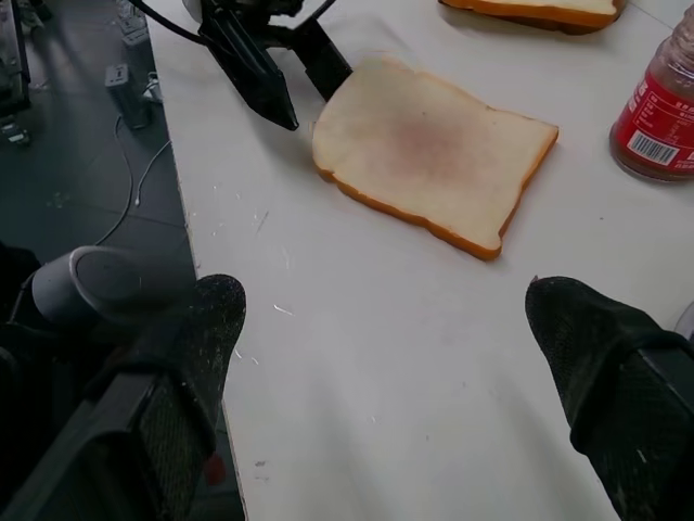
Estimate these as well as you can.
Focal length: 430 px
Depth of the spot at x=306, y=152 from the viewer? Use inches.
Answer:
11.0in.
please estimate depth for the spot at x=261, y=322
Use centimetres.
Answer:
22.0cm.
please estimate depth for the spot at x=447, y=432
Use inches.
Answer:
7.3in.
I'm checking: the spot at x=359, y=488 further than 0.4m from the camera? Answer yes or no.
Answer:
No.
